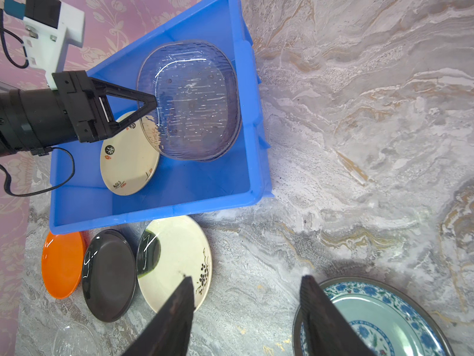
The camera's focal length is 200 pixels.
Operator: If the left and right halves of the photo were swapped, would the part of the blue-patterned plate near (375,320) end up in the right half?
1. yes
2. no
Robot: 2
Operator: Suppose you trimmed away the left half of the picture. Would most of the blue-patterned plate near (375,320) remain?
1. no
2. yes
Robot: 2
